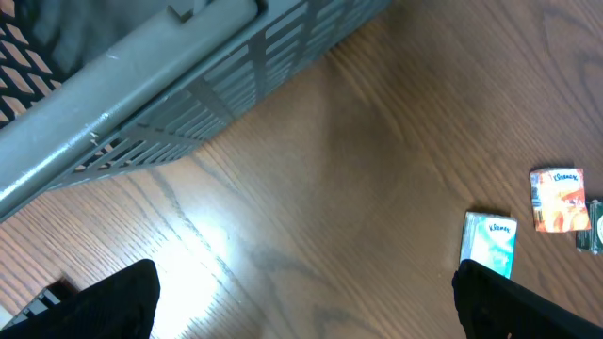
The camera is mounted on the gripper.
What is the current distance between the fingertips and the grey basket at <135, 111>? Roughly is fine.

4 inches

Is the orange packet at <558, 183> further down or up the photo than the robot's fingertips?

up

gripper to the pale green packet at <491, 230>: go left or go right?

right

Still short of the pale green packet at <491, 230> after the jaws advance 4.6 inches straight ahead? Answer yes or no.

yes

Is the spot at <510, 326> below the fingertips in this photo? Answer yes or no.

yes

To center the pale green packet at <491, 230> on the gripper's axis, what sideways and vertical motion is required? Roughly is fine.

right by 8 inches, down by 6 inches

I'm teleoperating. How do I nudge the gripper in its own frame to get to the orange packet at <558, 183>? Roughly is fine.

right by 12 inches, down by 4 inches, forward by 10 inches

